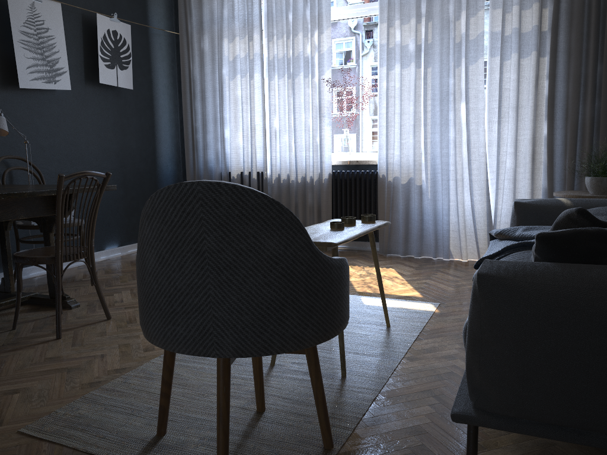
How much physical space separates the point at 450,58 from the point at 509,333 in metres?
3.52

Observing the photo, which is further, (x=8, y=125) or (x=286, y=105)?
(x=286, y=105)

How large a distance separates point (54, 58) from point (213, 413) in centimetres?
340

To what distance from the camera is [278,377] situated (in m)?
2.07

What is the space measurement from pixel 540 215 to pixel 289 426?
2.09 m

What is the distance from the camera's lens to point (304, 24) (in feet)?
15.3

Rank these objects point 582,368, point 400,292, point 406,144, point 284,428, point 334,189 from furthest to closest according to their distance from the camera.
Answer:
point 334,189
point 406,144
point 400,292
point 284,428
point 582,368

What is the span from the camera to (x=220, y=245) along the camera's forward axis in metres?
1.27

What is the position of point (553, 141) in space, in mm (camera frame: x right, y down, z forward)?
(1898, -713, 3983)

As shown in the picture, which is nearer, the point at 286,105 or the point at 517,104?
the point at 517,104

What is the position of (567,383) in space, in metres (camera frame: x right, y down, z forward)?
(0.58, 0.33, 1.16)

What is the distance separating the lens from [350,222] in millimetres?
2458

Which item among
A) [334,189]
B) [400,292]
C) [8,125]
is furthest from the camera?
[334,189]

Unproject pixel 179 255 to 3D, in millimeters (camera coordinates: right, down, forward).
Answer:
(-309, 48, 1307)

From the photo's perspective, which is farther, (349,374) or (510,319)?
(349,374)

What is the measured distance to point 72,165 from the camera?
4.36 meters

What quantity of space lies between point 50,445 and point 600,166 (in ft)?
10.3

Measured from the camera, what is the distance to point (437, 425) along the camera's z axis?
1690 mm

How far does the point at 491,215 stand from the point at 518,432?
3228 millimetres

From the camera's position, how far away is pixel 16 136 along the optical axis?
3.88m

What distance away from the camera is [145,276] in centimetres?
142

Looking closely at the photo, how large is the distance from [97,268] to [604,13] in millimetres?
4322

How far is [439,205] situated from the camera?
4.43m
